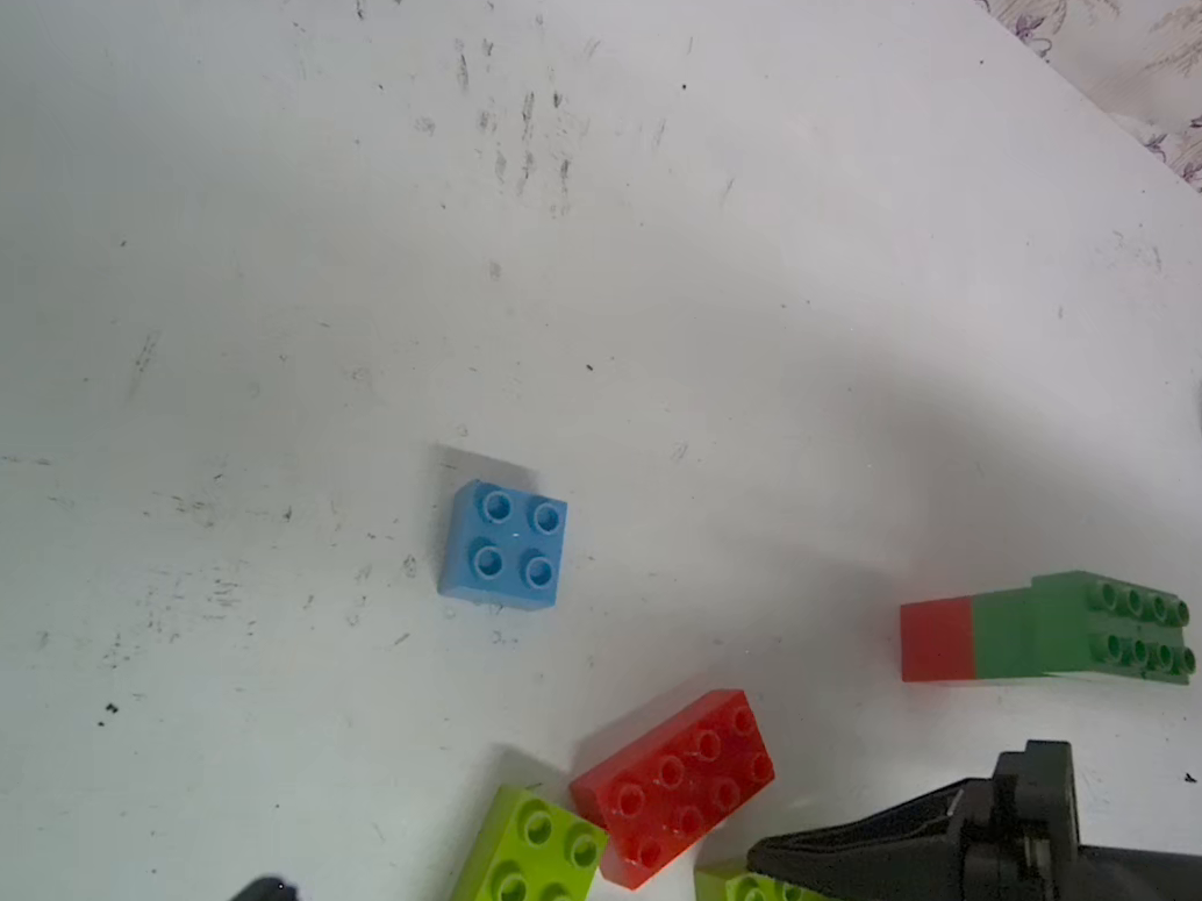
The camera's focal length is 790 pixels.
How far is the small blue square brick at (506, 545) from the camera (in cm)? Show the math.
Physical span ~ 3.5 cm
Edges: (449, 536), (562, 555)
Span in pixels = sqrt((562 - 449)**2 + (555 - 536)**2) = 115 px
Depth = focal length * physical span / span in pixels = 790 * 3.5 / 115 = 24.0 cm
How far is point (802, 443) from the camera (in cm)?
34.1
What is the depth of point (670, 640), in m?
0.284
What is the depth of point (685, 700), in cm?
28.3
